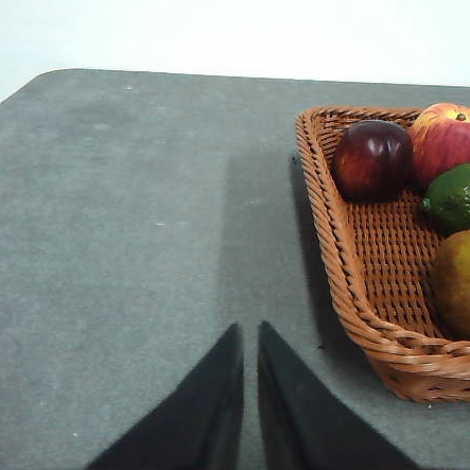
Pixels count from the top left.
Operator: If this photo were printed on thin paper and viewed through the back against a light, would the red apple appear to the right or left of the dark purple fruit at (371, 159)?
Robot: left
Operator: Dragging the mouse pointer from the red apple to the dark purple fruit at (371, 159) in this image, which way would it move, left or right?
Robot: left
